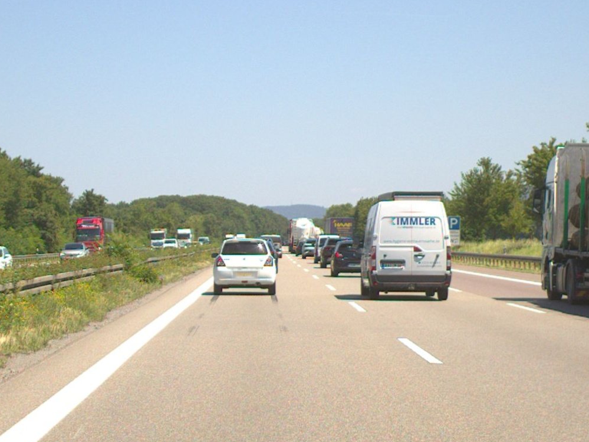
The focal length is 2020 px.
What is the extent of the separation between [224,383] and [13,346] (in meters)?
5.87

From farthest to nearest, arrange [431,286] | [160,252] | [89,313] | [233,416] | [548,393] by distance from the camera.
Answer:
[160,252], [431,286], [89,313], [548,393], [233,416]

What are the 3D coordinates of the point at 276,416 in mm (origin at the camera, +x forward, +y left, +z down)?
(17090, 156, 1645)

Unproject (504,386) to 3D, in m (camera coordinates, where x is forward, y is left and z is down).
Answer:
(20.84, -2.17, 1.69)

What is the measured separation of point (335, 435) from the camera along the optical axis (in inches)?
611

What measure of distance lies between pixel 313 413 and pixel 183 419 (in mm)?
1296

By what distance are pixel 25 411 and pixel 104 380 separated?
3513mm

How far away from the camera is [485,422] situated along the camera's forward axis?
54.7 ft

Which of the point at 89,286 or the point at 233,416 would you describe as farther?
the point at 89,286

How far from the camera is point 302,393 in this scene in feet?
64.1

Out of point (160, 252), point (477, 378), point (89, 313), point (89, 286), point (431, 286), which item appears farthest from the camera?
point (160, 252)

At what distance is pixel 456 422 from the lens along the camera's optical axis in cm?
1656

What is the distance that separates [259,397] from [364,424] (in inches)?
112

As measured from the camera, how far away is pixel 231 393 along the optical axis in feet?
63.5

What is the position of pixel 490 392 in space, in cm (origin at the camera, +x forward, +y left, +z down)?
(1987, -193, 168)

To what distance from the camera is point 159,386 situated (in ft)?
66.3

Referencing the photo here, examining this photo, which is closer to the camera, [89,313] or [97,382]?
[97,382]

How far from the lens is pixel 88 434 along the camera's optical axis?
15.6 metres

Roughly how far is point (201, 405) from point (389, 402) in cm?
176

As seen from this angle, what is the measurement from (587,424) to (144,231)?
4678 cm

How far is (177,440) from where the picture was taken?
15100 mm

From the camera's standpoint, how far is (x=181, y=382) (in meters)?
20.9

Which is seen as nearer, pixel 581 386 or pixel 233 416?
pixel 233 416
